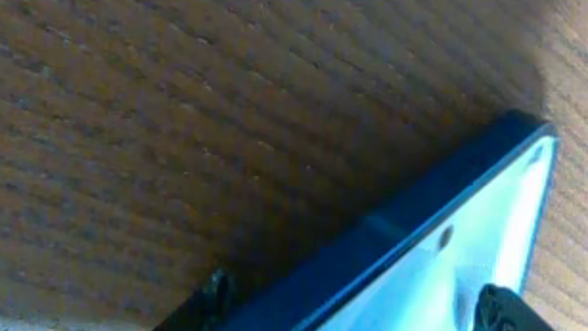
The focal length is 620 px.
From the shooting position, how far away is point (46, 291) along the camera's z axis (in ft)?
0.286

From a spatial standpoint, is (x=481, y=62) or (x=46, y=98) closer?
(x=46, y=98)

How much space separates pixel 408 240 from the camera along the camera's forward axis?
88 millimetres

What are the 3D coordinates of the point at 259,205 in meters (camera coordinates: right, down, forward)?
(-0.005, 0.006, 0.094)

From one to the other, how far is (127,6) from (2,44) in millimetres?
14

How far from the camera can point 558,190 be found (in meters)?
0.121

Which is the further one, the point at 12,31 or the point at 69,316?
the point at 69,316

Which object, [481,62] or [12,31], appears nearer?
[12,31]

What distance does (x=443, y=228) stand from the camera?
0.091 m

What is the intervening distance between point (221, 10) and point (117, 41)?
1.3 centimetres

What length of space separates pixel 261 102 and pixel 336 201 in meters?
0.023

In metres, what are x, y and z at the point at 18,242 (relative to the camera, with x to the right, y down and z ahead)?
(-0.034, 0.009, 0.082)

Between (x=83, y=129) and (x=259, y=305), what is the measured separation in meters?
0.032

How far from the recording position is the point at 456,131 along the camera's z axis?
0.102 metres

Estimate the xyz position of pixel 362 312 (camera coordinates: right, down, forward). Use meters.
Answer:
(0.010, 0.020, 0.086)

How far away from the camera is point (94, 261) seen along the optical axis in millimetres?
88

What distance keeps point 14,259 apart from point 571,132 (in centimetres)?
9.5

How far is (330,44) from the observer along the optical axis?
84 millimetres

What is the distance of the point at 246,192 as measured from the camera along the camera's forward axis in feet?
0.300

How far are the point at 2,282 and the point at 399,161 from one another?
0.190 ft

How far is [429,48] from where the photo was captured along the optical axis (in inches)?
3.60
